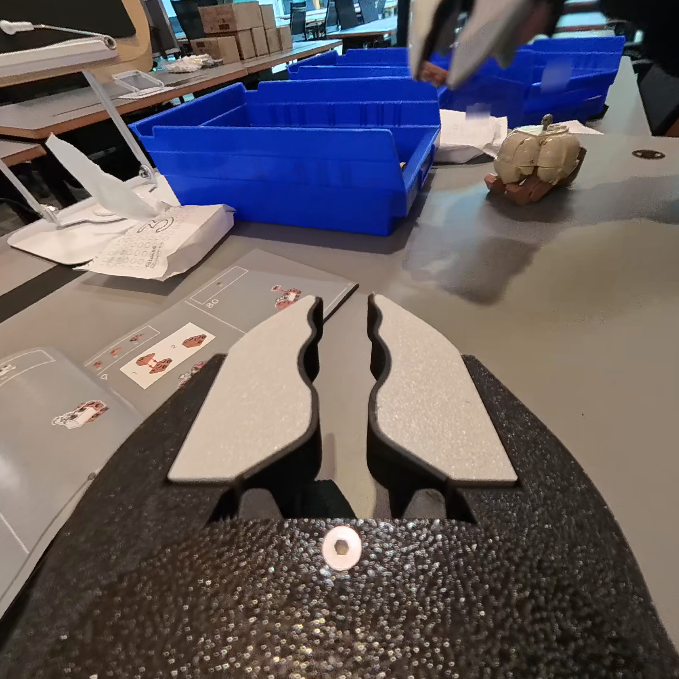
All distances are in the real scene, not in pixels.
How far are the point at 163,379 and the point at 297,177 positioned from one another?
0.218 metres

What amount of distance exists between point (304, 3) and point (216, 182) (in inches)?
252.94

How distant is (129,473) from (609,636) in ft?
0.259

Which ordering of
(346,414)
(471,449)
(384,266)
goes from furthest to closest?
(384,266) → (346,414) → (471,449)

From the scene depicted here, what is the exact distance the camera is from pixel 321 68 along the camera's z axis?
0.588 metres

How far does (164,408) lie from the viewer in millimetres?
78

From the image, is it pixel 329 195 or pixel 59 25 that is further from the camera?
pixel 59 25

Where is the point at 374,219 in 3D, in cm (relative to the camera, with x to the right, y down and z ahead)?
(3.5, -12.1, 31.9)

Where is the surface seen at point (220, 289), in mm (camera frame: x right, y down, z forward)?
(-107, -46, 293)

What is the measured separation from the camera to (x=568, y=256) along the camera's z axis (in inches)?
11.08

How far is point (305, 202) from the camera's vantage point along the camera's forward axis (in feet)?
1.085

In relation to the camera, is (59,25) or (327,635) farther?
(59,25)

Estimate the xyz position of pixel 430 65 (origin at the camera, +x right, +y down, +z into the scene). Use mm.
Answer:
(57, -173, 195)

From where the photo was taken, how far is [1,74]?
325mm

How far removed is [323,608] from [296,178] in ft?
1.086

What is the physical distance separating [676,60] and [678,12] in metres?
0.038

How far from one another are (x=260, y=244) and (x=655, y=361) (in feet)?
1.113

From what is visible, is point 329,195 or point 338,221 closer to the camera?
point 329,195

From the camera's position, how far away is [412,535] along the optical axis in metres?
0.052

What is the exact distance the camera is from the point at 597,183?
36.7 centimetres

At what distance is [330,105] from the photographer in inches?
16.92

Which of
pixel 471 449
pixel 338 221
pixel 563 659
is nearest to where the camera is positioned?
pixel 563 659

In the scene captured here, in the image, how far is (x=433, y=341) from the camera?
9.9cm
